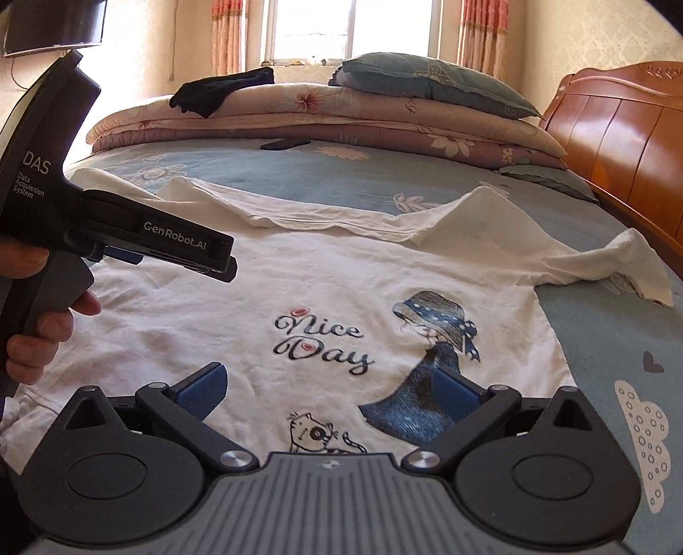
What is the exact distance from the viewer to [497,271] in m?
0.304

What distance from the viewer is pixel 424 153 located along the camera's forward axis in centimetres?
91.4

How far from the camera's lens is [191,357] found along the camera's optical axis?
0.648 feet

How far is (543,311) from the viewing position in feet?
0.875

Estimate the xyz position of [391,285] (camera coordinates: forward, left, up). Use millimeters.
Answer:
(286, -55, 7)

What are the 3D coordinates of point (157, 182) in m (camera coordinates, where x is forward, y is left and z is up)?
(0.536, 0.344, 0.219)

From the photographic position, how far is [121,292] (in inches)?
9.72

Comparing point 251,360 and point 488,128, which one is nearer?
point 251,360

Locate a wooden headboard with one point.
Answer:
[618, 141]

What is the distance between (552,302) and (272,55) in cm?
285.5

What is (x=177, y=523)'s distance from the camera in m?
0.038

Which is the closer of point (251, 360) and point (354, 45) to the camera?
point (251, 360)

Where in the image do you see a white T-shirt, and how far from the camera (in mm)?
(298,294), 264 mm

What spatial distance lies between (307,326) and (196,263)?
10.4 centimetres

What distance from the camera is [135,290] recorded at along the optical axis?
25.2 centimetres

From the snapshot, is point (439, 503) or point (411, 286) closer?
point (439, 503)

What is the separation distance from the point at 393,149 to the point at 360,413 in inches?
36.95

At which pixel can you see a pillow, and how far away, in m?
[431,86], 0.799 m

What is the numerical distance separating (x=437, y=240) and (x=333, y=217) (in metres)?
0.135

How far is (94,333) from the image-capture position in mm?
203
